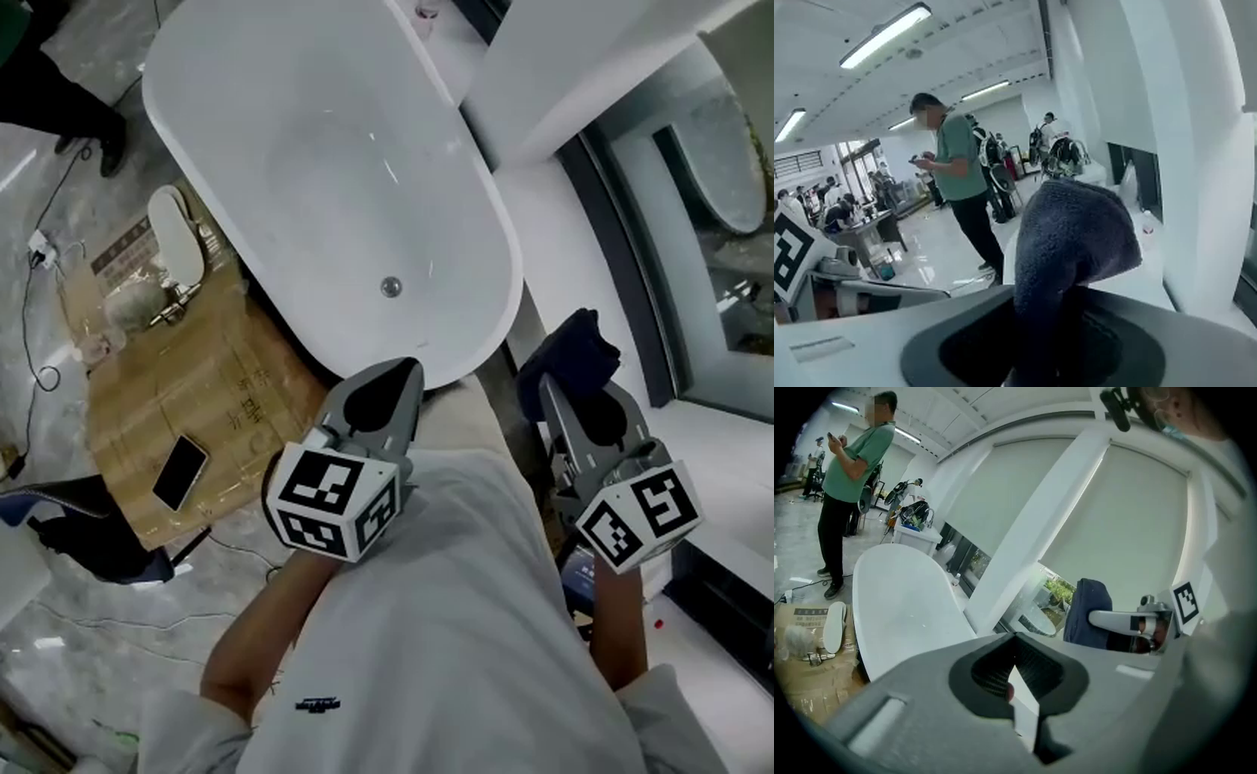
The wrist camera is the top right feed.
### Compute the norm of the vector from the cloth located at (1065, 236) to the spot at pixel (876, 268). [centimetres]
Estimated: 331.4 centimetres.

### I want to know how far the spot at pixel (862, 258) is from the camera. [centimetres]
Roughly 254.6 centimetres.

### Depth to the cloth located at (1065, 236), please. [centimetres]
About 8.5 centimetres from the camera.

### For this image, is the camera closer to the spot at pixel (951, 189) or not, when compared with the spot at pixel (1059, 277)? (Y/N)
N

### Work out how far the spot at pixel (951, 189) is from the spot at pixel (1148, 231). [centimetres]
I'd say 129.6 centimetres.

